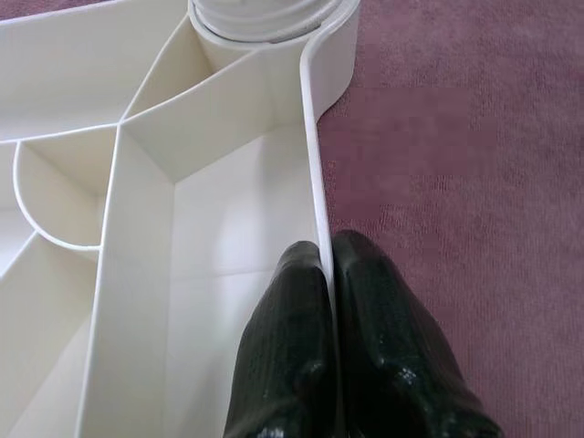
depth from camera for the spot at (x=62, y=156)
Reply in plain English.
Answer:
It's 15.4 cm away.
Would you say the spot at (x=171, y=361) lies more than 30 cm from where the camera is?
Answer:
No.
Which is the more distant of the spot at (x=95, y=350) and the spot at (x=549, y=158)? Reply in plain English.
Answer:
My answer is the spot at (x=549, y=158).
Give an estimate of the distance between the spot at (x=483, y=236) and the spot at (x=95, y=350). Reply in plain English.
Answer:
Approximately 12.7 cm.
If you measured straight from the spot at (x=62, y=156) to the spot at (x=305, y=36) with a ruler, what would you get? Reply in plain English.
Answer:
Around 11.0 cm.
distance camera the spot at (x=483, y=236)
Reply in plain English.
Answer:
About 13.2 cm from the camera.
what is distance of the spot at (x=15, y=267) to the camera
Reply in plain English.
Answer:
About 13.2 cm.
